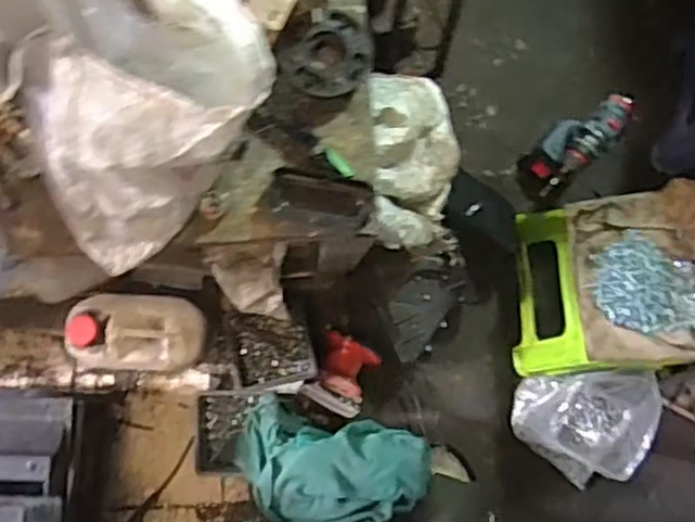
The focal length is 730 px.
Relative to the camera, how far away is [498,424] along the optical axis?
4.290 feet

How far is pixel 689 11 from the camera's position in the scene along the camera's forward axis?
1.492 meters

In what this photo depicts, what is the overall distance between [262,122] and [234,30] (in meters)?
0.272

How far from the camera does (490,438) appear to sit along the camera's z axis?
1301 mm

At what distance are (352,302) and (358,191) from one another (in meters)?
0.514

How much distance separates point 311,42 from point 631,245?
593 mm

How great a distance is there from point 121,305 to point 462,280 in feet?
1.808

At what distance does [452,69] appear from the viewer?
4.663 feet

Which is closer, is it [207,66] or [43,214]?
[207,66]

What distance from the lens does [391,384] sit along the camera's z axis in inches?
50.98

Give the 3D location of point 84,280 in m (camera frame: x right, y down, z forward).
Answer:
(-0.393, 0.029, 1.066)

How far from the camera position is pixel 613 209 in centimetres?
110.5

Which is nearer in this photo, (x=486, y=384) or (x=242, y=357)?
(x=242, y=357)

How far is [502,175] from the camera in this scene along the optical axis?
55.03 inches

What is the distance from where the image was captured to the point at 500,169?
1.445m

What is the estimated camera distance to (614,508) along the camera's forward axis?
134.4 centimetres

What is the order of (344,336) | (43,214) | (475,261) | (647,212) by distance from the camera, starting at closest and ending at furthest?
(43,214)
(647,212)
(344,336)
(475,261)

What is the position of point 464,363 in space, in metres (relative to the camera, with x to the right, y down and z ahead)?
(0.202, 0.177, 1.314)

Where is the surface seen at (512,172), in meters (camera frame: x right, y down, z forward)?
(0.307, -0.168, 1.404)

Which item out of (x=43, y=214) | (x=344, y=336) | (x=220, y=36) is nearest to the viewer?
(x=220, y=36)

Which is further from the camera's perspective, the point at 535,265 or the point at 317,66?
the point at 535,265

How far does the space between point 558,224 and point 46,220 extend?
75.6 centimetres

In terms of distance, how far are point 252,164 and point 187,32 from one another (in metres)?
0.269
